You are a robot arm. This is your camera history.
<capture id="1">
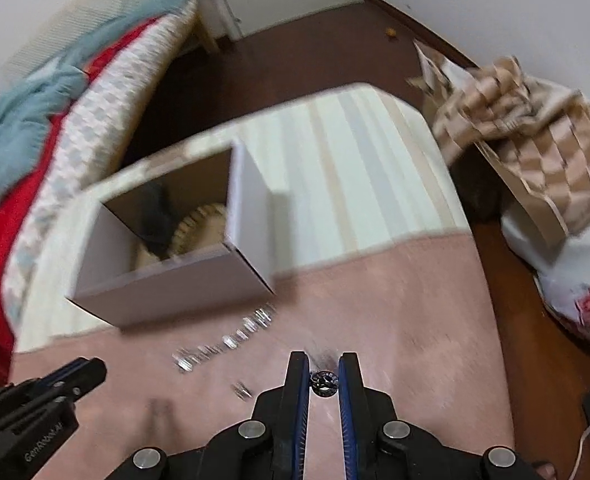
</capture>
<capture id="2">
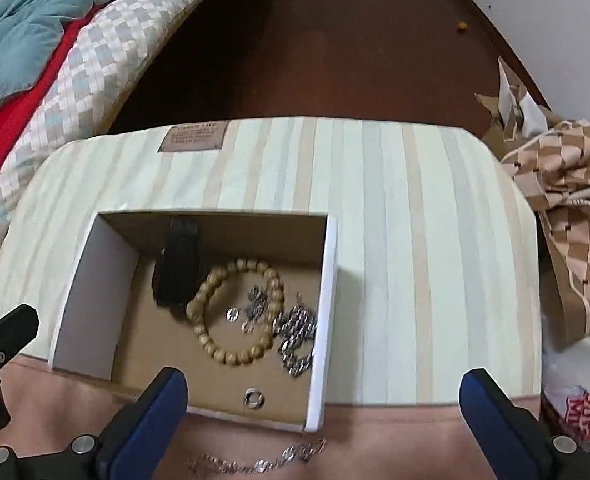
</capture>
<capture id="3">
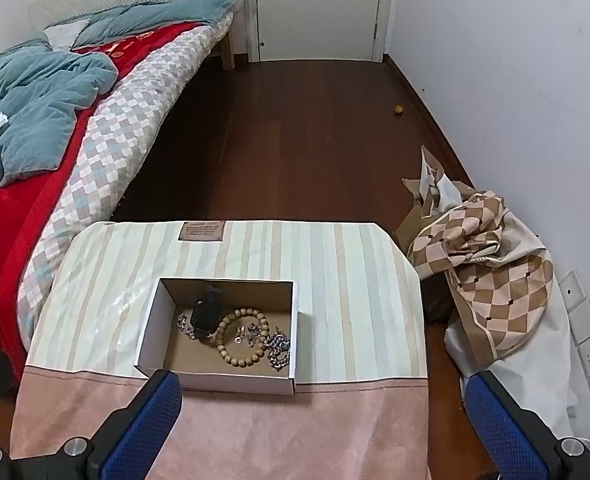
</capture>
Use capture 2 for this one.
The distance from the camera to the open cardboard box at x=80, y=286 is 21.0 centimeters.
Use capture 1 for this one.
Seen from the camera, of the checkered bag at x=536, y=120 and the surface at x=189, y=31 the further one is the surface at x=189, y=31.
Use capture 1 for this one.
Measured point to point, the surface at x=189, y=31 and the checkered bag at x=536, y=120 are 162.9 centimeters apart.
